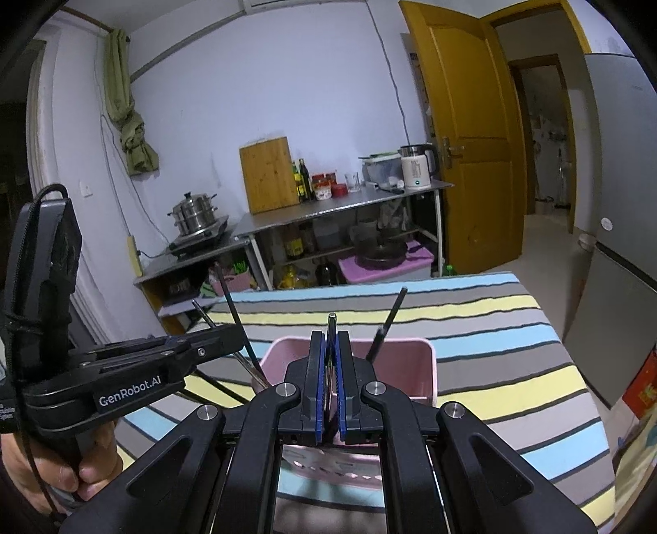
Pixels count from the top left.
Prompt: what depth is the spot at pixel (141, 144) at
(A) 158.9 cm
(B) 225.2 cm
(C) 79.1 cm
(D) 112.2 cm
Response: (D) 112.2 cm

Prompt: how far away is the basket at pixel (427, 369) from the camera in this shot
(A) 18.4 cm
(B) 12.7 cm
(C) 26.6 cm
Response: (A) 18.4 cm

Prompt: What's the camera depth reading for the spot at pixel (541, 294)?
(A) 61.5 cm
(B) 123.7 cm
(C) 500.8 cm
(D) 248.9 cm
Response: (B) 123.7 cm

